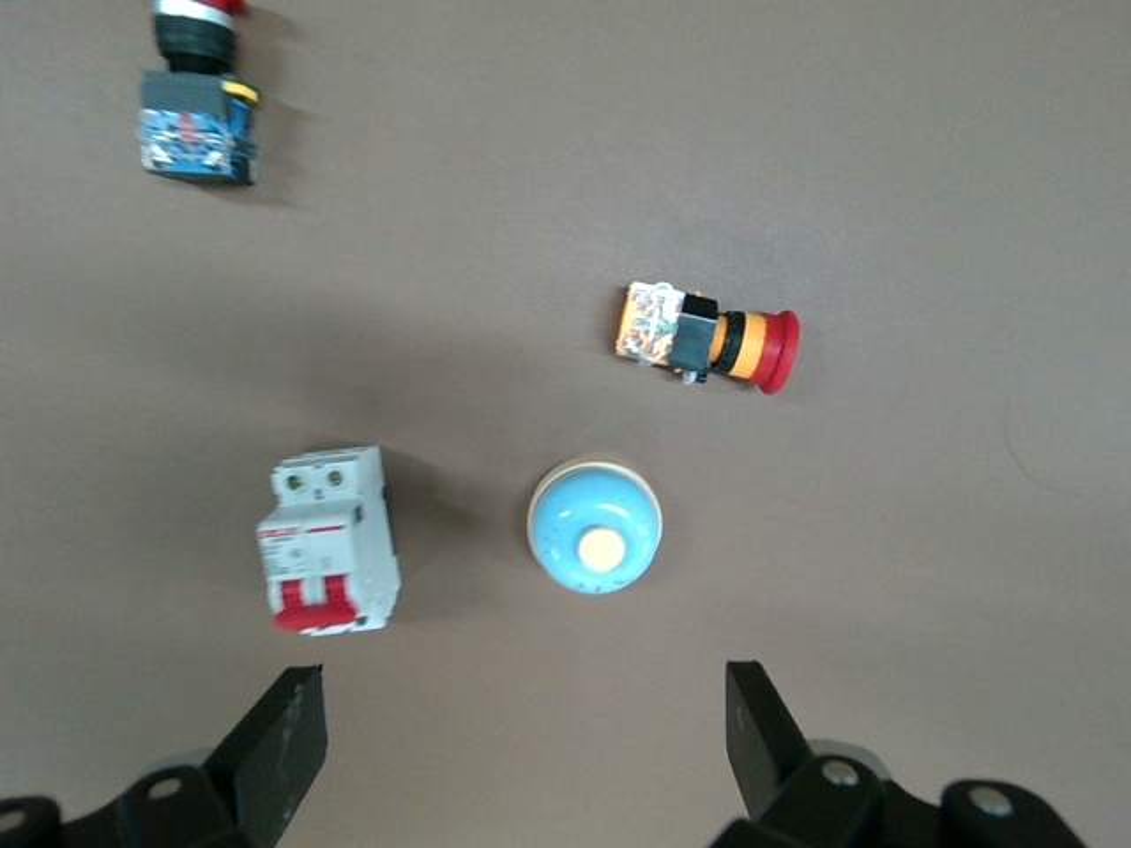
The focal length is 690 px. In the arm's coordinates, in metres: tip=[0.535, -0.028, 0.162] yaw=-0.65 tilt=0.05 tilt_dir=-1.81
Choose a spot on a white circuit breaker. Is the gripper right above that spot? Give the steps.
White circuit breaker: at (327, 552)
Spot straight below the gripper: (535, 504)
Offset right in the picture ≈ -0.081 m
Offset up in the picture ≈ -0.005 m
Picture right, in the arm's axes = (cos(yaw), sin(yaw)) = (cos(-0.65), sin(-0.65)) = (0.796, -0.605)
Picture up, in the arm's axes = (-sin(yaw), cos(yaw)) = (0.605, 0.796)
Move = offset right × picture right + offset up × picture up = -0.081 × (0.796, -0.605) + (-0.005) × (0.605, 0.796) = (-0.068, 0.045) m
Goal = tip + move = (0.535, -0.028) + (-0.068, 0.045) = (0.467, 0.017) m
Distance to move = √((-0.068)² + 0.045²) = 0.082 m
Lined up (within 0.02 m)? 0.082 ≥ 0.02, so no
